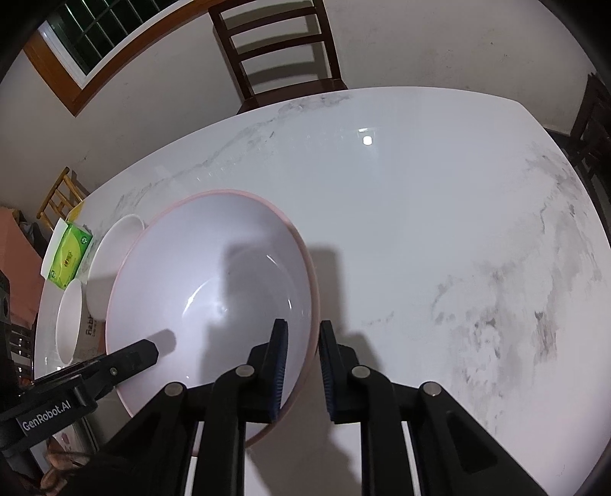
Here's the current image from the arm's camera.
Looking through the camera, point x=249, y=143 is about 28cm away.
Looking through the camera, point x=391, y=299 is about 16cm away.
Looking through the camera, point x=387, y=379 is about 7cm away.
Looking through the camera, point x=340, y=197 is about 21cm away.
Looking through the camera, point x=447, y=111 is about 23cm away.
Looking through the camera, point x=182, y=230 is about 15cm away.
